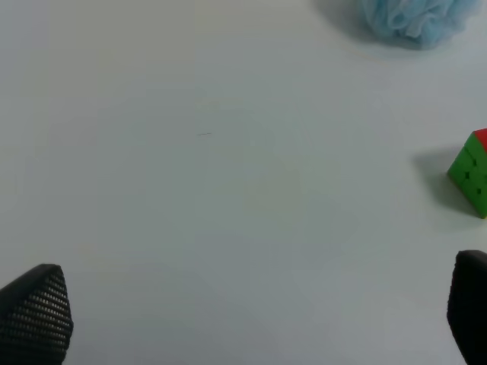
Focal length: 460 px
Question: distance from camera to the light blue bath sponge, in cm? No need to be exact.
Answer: Approximately 50 cm.

